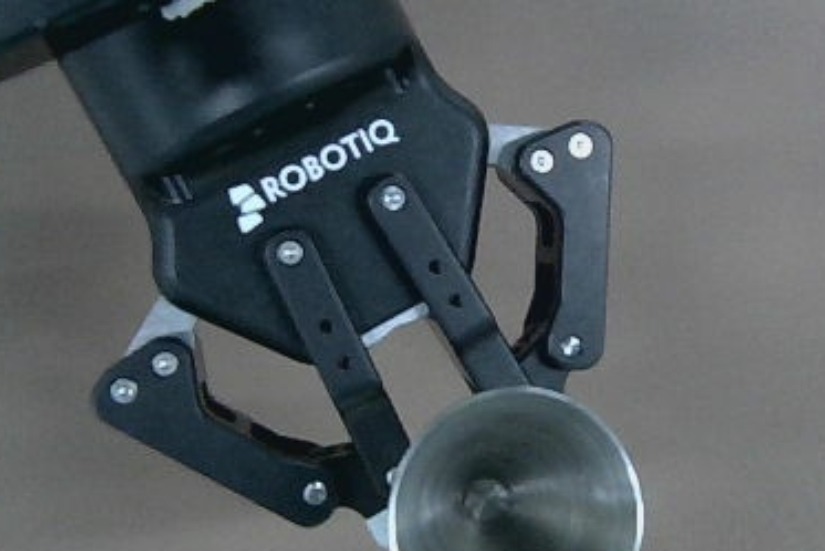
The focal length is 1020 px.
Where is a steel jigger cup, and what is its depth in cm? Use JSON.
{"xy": [516, 498], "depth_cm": 24.2}
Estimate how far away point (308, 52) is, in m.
0.202
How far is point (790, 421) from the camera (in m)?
0.419
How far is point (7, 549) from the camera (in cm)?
38.6
